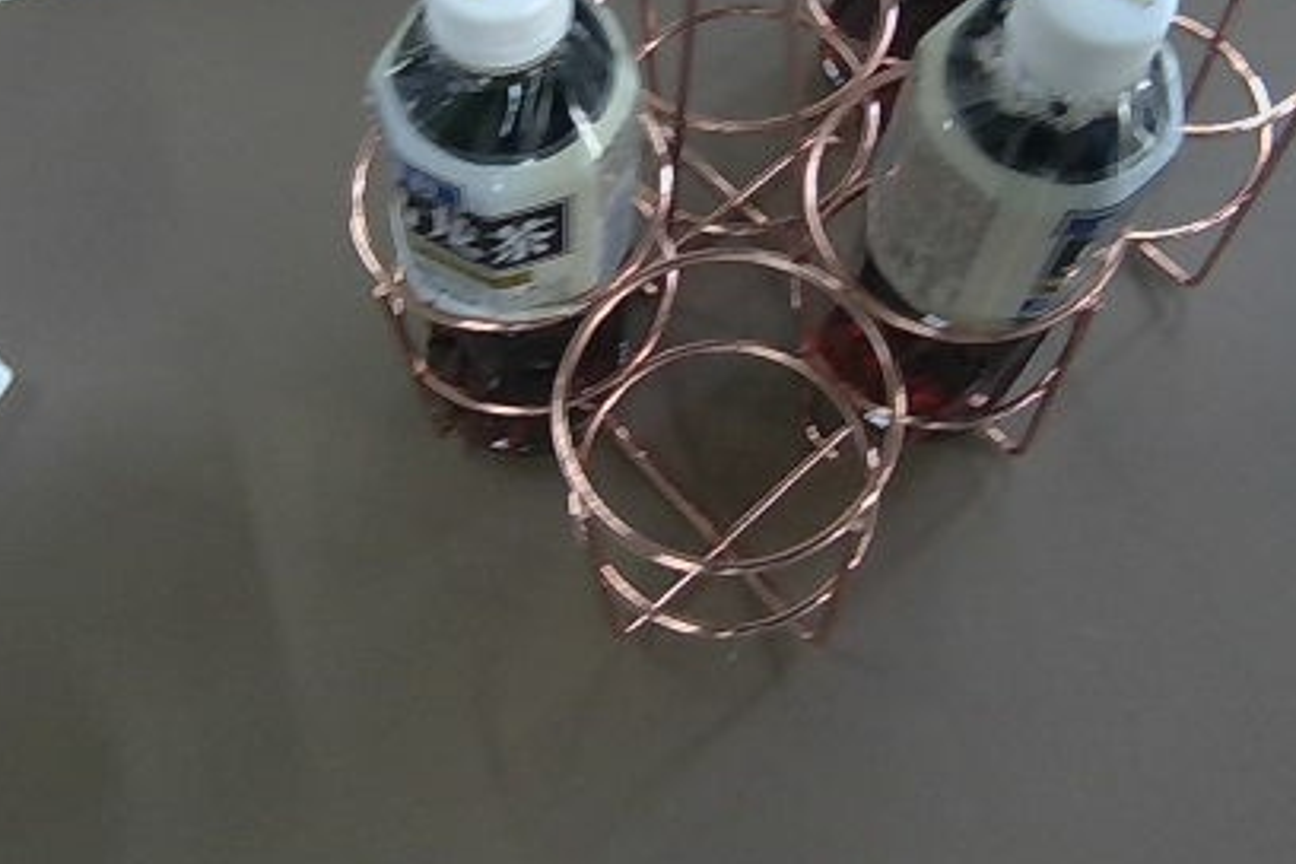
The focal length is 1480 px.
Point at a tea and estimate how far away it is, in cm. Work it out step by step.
Position in the image: (497, 195)
Edges: (392, 196), (641, 161)
Span in pixels = √((641 - 392)² + (196 - 161)²) = 251 px
True span ≈ 6.3 cm
Distance from the camera = focal length · true span / span in pixels = 1480 · 6.3 / 251 = 37.1 cm
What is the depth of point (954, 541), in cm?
46.8
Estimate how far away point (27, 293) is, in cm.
53.4
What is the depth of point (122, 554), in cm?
48.8
